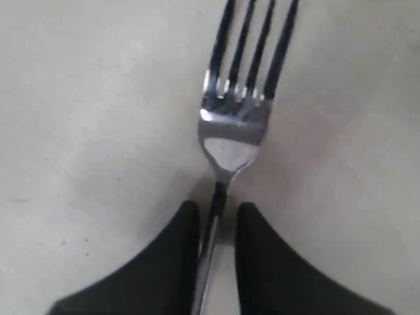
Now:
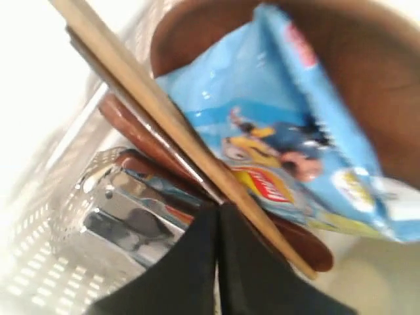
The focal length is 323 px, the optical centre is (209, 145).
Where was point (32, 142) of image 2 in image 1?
out of view
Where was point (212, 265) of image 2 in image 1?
on the gripper
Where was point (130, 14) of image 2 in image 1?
out of view
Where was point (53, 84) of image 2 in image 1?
out of view
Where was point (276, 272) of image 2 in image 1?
on the gripper
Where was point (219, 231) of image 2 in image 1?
on the gripper
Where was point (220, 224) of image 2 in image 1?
on the gripper
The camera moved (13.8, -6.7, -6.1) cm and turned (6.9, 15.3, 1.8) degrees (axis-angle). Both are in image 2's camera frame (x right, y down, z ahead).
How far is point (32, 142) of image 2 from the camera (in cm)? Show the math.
Same point in image 1: out of view, so can't triangulate
Depth ~ 19.4 cm
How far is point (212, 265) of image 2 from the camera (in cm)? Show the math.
Same point in image 1: it moves with the camera, so can't triangulate
Depth ~ 7.5 cm
